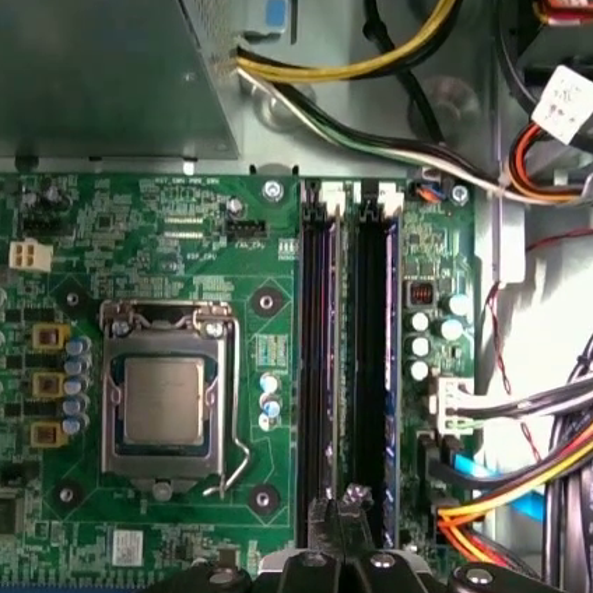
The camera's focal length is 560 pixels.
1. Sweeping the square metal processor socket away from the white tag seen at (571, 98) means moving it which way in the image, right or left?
left
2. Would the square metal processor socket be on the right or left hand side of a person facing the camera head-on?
right
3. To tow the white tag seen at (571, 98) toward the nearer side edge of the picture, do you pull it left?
no
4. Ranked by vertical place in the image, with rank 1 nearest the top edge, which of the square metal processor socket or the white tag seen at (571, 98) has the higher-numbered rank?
the square metal processor socket
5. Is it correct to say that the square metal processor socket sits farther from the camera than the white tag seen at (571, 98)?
yes
